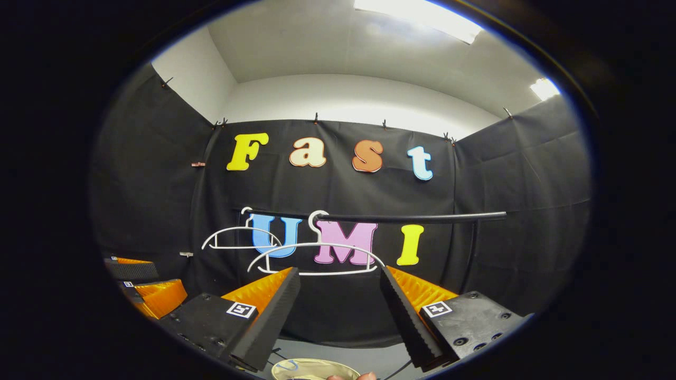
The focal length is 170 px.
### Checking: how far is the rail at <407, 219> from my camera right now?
30.7cm.

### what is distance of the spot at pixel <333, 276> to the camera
86.1cm.

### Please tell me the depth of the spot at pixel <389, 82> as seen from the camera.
158.5cm.

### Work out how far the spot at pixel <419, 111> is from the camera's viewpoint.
148.1cm.

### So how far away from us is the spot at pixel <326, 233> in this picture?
91.2cm.

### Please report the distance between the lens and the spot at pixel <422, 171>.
105.0cm.

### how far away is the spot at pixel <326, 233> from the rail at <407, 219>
66.7cm.

